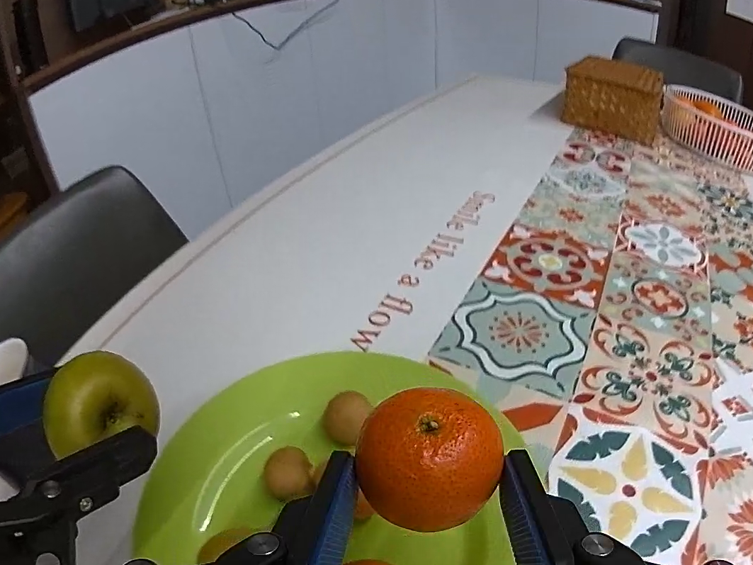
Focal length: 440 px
Of the patterned runner and the apple, the more remote from the camera is the patterned runner.
A grasp on the large orange requires a jaw opening of about 4.0 centimeters.
The camera sees the large orange at a depth of 10.7 centimeters.
